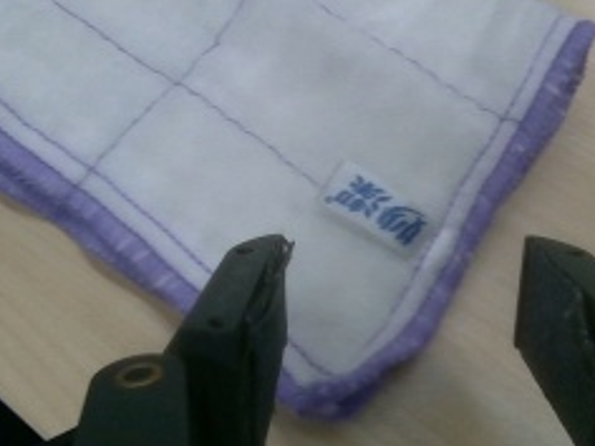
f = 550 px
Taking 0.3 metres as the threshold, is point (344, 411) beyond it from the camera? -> no
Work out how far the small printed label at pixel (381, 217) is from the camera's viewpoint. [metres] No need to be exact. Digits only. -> 0.14
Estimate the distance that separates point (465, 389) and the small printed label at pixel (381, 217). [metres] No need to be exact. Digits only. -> 0.05
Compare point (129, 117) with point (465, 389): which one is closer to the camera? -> point (465, 389)
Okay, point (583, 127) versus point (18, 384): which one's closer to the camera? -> point (18, 384)
